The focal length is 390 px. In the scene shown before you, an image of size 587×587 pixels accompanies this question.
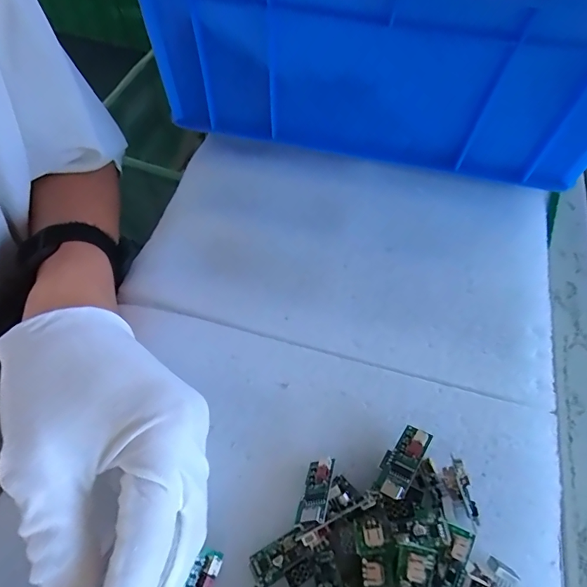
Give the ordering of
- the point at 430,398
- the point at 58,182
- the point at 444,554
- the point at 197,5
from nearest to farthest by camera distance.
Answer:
the point at 444,554, the point at 430,398, the point at 197,5, the point at 58,182

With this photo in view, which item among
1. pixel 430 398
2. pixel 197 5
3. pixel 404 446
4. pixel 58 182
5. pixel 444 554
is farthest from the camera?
pixel 58 182

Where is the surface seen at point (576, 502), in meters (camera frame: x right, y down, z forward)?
(0.167, 0.123, 0.233)

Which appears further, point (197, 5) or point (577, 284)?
point (577, 284)

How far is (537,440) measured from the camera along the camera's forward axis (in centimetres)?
21.3

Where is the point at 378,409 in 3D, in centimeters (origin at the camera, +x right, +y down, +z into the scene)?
(4.8, 6.5, 22.0)

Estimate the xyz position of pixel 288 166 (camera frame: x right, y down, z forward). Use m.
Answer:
(-0.004, -0.102, 0.315)

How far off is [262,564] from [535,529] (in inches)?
5.41

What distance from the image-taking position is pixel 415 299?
258mm

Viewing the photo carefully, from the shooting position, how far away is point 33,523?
136 millimetres

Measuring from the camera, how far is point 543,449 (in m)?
0.212

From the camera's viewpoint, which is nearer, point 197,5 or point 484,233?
point 197,5

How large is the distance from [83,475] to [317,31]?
26.7 cm

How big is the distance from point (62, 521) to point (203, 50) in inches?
11.19

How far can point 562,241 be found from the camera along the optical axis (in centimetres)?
33.4

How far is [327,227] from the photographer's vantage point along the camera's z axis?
0.934 feet

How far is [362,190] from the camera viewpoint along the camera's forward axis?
0.297 meters

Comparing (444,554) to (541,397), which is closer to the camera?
(444,554)

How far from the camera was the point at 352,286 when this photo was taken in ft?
0.871

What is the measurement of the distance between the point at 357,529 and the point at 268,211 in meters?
0.209

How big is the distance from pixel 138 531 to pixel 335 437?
4.29 inches

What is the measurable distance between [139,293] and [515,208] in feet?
0.904

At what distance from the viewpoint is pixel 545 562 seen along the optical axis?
0.632ft
